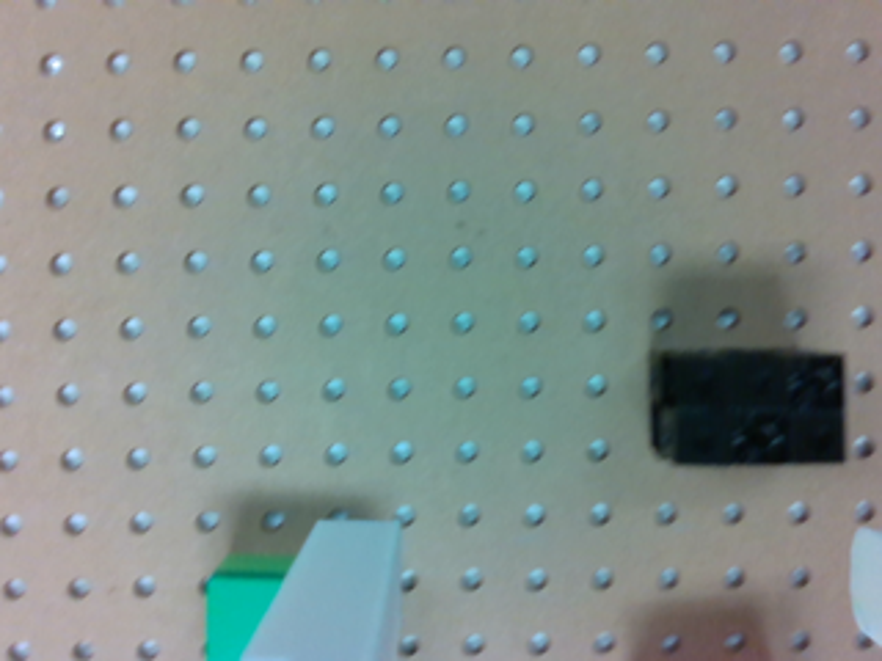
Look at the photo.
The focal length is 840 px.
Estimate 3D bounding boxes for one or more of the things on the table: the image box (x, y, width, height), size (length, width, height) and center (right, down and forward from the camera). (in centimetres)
1. black plastic block: [650, 350, 193, 115]; [5.9, 3.8, 3.9]; [10.6, 2.5, 30.6] cm

